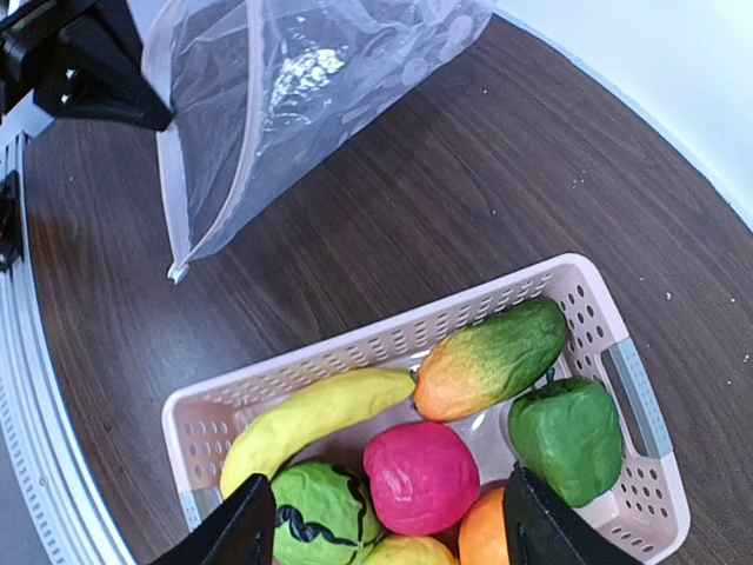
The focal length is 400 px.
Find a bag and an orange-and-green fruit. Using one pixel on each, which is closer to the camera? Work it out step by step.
Bag: pixel (267, 82), depth ≈ 15.8 cm
Orange-and-green fruit: pixel (485, 364), depth ≈ 24.2 cm
Depths: 15.8 < 24.2
Closer to the camera: bag
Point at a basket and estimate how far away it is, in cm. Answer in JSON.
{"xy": [641, 514], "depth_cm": 20.6}
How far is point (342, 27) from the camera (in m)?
0.173
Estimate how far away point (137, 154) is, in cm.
41.6
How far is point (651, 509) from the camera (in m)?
0.199
